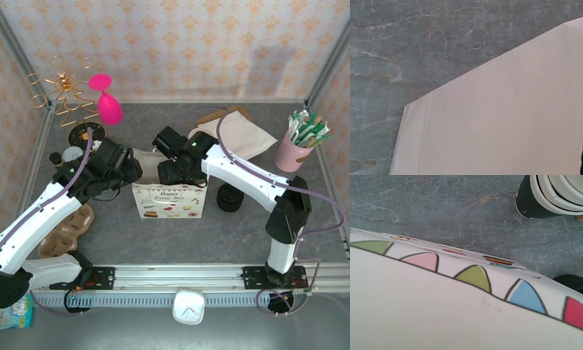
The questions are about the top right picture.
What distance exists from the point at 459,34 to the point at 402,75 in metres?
0.075

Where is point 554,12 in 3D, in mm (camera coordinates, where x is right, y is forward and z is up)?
(105, 388, 89)

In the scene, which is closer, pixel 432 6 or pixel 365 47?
pixel 365 47

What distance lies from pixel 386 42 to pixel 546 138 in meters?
0.267

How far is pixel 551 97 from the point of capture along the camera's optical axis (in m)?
0.074

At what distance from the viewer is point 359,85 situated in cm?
30.2

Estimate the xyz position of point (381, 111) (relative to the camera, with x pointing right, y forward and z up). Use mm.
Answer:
(-79, 306, -23)

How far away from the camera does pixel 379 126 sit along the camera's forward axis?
0.304 m

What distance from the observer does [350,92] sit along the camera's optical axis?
299 mm

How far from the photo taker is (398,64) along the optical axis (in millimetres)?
317

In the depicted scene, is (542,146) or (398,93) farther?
(398,93)

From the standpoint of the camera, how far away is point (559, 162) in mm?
66

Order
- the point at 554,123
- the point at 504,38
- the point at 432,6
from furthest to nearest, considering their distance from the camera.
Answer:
the point at 504,38, the point at 432,6, the point at 554,123

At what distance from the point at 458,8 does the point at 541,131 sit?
288 mm

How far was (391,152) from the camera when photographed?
304 millimetres

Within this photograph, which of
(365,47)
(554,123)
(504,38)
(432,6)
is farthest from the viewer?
(504,38)

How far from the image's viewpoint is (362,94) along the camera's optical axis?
0.302m

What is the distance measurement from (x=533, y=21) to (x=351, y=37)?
0.652ft

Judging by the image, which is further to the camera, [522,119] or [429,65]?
[429,65]

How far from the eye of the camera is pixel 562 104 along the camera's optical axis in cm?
6.9

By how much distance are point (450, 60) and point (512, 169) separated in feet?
0.849

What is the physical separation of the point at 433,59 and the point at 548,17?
5.95 inches

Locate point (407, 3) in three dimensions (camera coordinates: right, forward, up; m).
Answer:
(-0.058, 0.328, 0.082)
